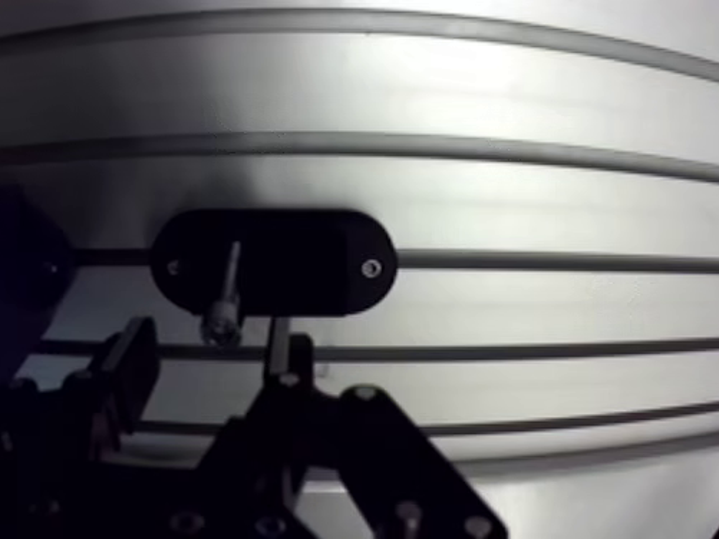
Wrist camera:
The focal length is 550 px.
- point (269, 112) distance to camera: 21 centimetres.
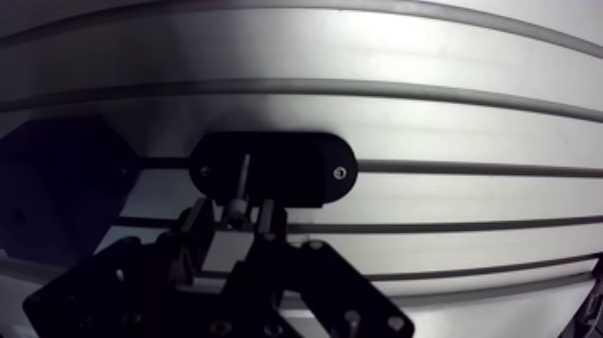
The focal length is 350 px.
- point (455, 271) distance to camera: 27 centimetres.
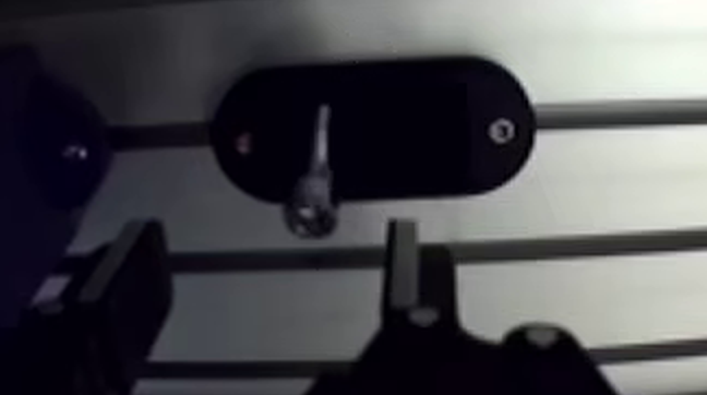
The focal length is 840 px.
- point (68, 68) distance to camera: 27 centimetres.
